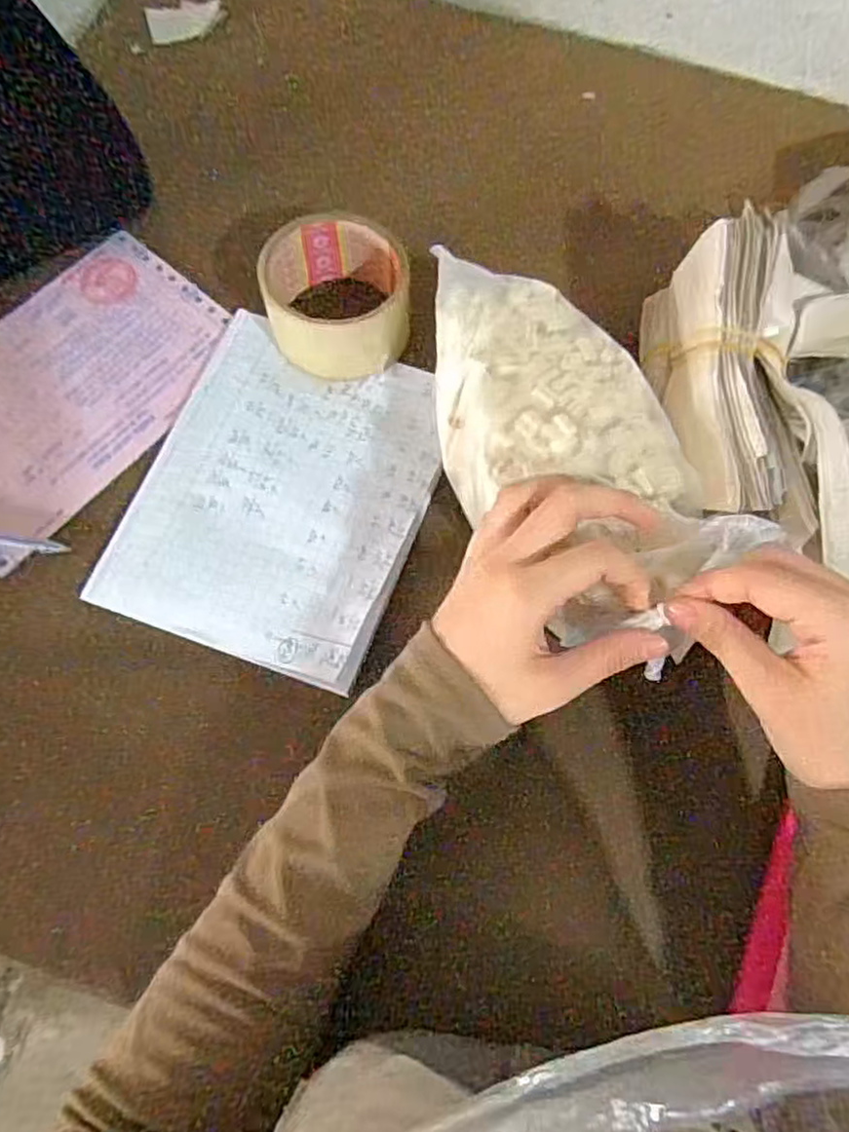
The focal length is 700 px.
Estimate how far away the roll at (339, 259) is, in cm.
42.8
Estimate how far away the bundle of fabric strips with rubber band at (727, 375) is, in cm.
38.3
